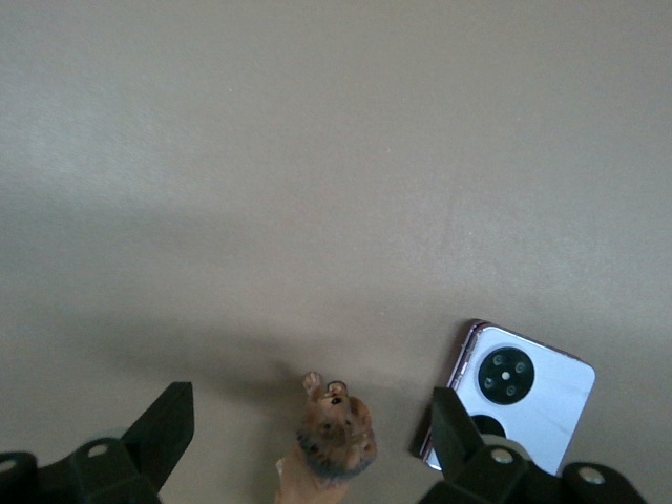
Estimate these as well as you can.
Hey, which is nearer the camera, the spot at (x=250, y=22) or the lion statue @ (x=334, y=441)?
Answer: The lion statue @ (x=334, y=441)
